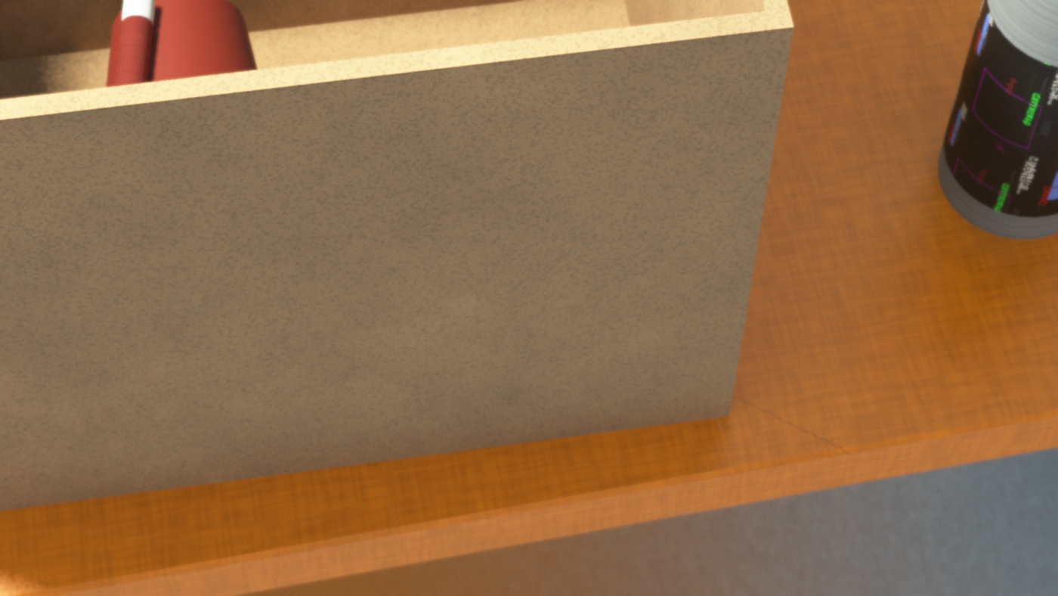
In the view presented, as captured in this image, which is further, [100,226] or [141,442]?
[141,442]

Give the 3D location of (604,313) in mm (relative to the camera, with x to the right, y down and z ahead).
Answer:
(24, 5, 668)

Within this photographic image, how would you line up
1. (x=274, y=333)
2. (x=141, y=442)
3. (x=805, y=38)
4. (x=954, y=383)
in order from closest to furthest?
(x=274, y=333) < (x=141, y=442) < (x=954, y=383) < (x=805, y=38)

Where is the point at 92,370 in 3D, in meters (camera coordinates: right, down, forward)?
(-0.136, 0.022, 0.652)

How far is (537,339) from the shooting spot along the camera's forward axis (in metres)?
0.676

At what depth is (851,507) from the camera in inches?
56.52

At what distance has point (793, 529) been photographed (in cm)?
142.7

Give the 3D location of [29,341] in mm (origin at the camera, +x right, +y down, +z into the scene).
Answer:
(-151, 13, 633)

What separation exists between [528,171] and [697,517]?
0.867 meters

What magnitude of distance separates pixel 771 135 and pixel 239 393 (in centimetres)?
19.8

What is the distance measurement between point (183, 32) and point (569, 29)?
161 mm

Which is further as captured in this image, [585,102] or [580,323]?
[580,323]

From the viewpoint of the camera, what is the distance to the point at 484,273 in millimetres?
637

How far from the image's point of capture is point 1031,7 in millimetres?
679

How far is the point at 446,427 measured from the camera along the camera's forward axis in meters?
0.719

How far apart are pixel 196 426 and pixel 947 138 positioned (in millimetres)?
296

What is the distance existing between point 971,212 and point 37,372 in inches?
13.64

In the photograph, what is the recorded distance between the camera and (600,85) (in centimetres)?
56.3

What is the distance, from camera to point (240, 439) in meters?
0.705

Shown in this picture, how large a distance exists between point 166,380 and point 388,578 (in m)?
0.763

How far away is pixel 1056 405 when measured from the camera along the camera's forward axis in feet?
2.439

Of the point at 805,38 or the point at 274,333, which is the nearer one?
the point at 274,333

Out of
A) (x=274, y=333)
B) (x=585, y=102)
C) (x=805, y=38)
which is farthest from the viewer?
(x=805, y=38)
